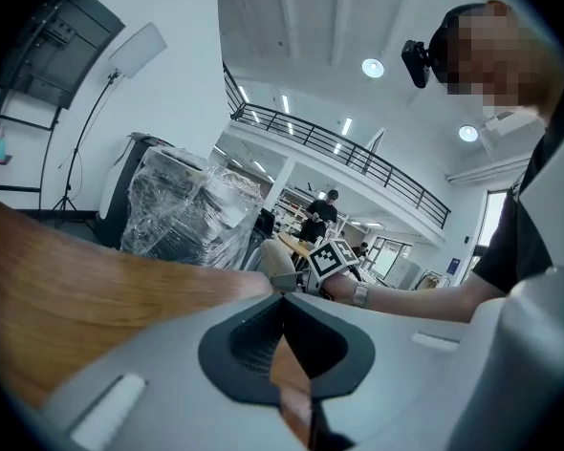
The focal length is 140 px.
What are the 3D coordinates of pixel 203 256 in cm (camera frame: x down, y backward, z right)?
(12.8, -54.7, -32.4)

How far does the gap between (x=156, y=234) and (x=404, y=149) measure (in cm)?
547.2

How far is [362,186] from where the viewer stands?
3.256 m

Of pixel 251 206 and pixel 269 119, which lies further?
pixel 269 119

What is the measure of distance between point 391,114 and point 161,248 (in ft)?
17.758

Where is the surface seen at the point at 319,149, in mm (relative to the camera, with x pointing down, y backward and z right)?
(-2133, -3707, 1056)

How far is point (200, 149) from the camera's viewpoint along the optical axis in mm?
1854

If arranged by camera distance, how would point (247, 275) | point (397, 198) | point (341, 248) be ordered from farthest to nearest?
point (397, 198), point (247, 275), point (341, 248)

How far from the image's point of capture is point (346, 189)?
12.075 ft

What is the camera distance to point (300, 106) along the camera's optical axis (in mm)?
4117

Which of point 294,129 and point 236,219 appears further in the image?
point 294,129

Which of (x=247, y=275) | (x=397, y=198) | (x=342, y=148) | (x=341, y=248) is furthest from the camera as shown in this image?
(x=342, y=148)

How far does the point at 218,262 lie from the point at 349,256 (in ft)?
1.928

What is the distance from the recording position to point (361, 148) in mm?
3321

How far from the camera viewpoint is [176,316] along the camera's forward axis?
223 millimetres

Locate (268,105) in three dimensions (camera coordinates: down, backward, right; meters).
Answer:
(-4.654, -4.638, -0.542)

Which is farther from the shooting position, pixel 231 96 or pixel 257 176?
pixel 257 176

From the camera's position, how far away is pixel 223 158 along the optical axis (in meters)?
5.780

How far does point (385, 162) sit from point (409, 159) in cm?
107.7

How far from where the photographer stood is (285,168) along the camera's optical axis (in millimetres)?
3619

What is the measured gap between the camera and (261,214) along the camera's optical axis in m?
1.496

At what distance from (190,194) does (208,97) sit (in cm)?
202.0

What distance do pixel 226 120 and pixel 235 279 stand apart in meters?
2.564
